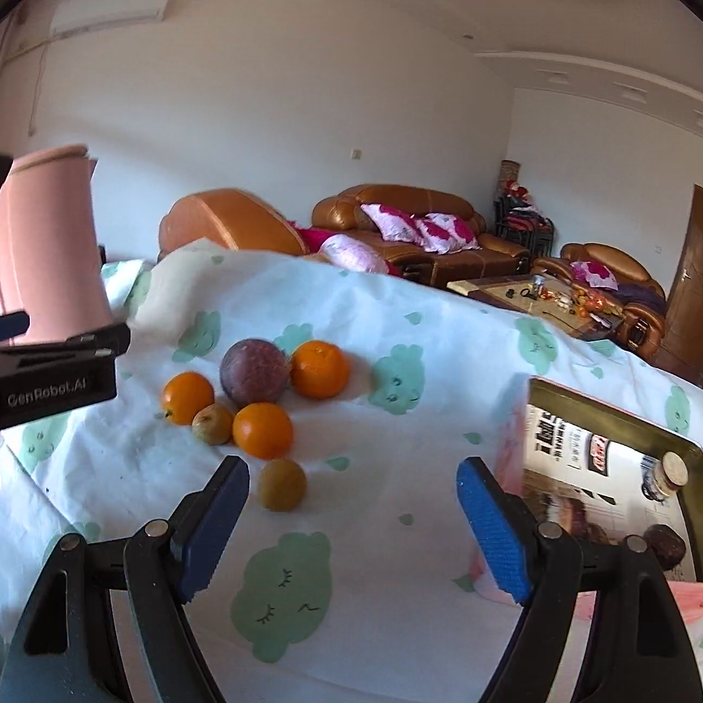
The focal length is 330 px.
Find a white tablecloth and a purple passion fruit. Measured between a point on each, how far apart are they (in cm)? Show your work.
White tablecloth: at (402, 433), depth ~ 22.7 cm
Purple passion fruit: at (254, 371), depth ~ 21.1 cm
Gap in the image plane ~ 10.8 cm
Depth gap = 22.7 - 21.1 = 1.6 cm
Straight-line distance = sqrt(gap in the image plane**2 + depth gap**2) = sqrt(10.8**2 + 1.6**2) = 10.9 cm
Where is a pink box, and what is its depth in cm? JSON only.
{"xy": [617, 476], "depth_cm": 19.3}
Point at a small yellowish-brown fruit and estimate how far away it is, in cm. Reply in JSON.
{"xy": [212, 425], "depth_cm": 19.2}
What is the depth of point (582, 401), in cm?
20.9
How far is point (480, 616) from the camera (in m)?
0.122
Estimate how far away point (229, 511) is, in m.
0.088
